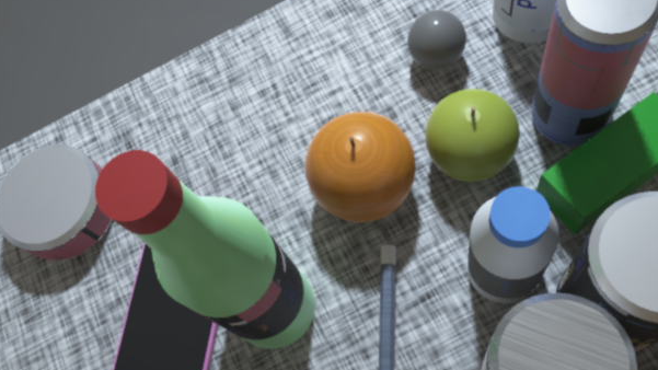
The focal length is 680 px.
- distance camera the pencil at 387,347
(A) 71 cm
(B) 44 cm
- (B) 44 cm
- If I'm looking through this camera, how far away is point 374,160?
(A) 11 cm
(B) 43 cm
(C) 28 cm
(D) 18 cm
- (B) 43 cm
- Point 272,316 and point 217,165: which of them is farther from the lens?
(A) point 217,165
(B) point 272,316
- (A) point 217,165
- Guess how far point 437,162 is from the lens.
(A) 46 cm
(B) 26 cm
- (A) 46 cm
- Is the gap between the camera and point 159,321 smaller than 100 cm?
(A) No
(B) Yes
- (B) Yes
- Tell me the distance between the camera and point 159,304.
(A) 48 cm
(B) 164 cm
(C) 89 cm
- (A) 48 cm
- Please tell me the depth of point 615,164 as seen from the camera.
(A) 20 cm
(B) 30 cm
(C) 64 cm
(D) 44 cm
- (D) 44 cm
